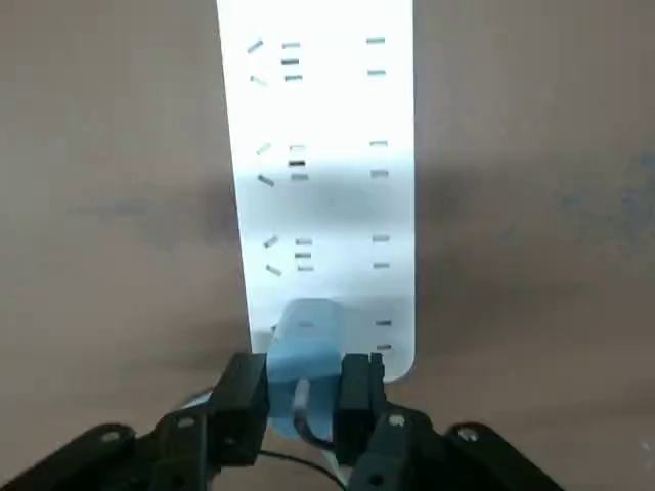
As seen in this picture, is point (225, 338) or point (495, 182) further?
point (225, 338)

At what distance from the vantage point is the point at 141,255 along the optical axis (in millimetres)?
207

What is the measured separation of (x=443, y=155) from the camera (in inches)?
7.56

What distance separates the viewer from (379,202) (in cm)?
18.5

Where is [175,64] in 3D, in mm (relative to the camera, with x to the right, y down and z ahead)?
(-73, -87, 185)

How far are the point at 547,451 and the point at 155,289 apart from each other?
24.2cm

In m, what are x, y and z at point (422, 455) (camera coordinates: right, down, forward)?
(0.022, 0.050, 0.095)

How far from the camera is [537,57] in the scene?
181 mm

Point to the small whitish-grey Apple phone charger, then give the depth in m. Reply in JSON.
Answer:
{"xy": [305, 361], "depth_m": 0.134}

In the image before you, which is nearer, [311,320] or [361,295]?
[311,320]

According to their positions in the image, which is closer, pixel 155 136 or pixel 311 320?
pixel 311 320

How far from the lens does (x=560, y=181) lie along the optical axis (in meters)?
0.194

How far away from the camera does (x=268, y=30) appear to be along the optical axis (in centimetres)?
17.1

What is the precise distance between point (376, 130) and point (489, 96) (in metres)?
0.058

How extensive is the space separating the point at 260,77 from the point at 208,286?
0.108 m

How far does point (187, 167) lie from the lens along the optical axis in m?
0.196

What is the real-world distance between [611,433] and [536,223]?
13.5 cm

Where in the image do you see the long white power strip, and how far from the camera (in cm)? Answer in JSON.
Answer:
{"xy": [318, 154], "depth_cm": 18.1}

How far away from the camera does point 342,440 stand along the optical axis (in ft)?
0.376
